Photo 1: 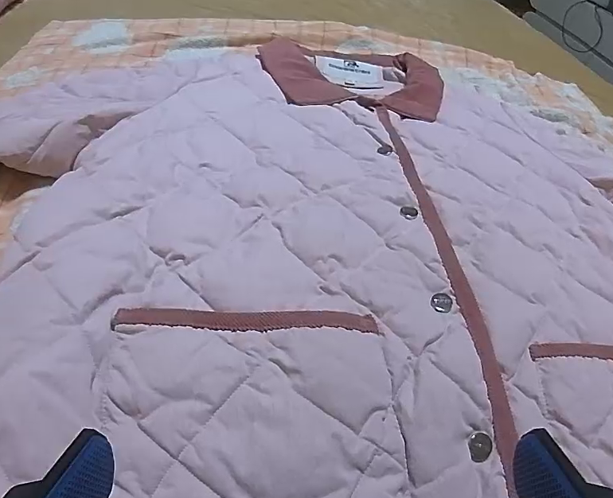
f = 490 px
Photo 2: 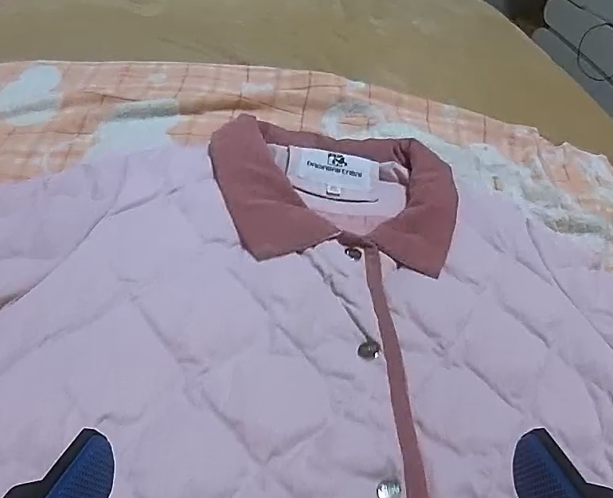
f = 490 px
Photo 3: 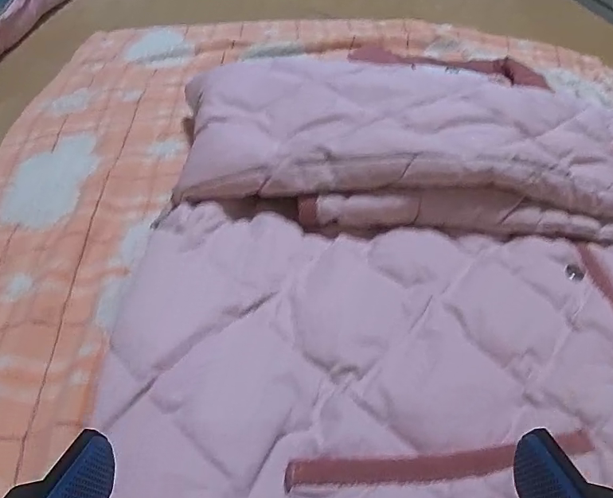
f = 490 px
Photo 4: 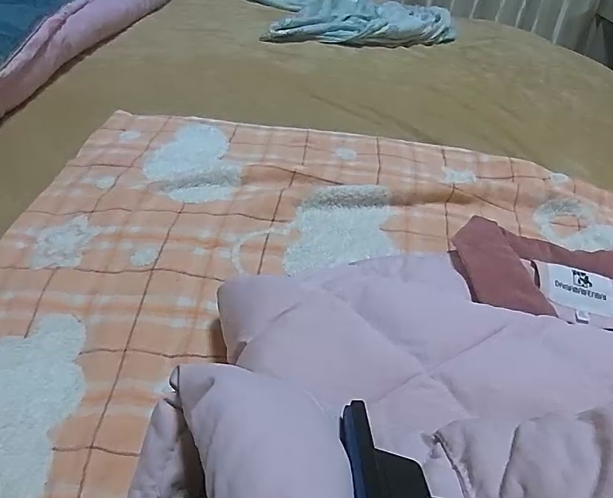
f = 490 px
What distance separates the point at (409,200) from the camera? Somewhere near 45.9 centimetres.
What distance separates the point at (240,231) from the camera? Its depth is about 39.9 centimetres.
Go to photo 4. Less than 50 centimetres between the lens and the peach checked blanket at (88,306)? Yes
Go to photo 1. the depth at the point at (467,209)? Roughly 39.2 centimetres.
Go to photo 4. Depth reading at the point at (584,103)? Roughly 88.2 centimetres.
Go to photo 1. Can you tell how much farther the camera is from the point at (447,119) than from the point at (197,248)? I'd say 23.9 centimetres.
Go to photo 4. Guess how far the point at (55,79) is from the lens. 63.6 centimetres or so.
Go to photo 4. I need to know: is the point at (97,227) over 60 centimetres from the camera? No
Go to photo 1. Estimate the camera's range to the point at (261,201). That's 34.7 centimetres.
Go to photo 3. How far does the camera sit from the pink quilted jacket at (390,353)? Approximately 22.7 centimetres.
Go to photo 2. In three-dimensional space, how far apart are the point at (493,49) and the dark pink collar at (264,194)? About 88.1 centimetres apart.
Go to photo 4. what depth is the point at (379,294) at Approximately 26.4 centimetres.
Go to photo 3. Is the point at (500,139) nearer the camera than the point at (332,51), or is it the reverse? The point at (500,139) is closest.
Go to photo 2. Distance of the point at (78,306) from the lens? The point at (78,306) sits about 28.7 centimetres away.
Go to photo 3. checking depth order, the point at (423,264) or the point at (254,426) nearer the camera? The closer one is the point at (254,426).
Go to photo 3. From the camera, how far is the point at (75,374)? The camera is 23.2 centimetres from the point at (75,374).
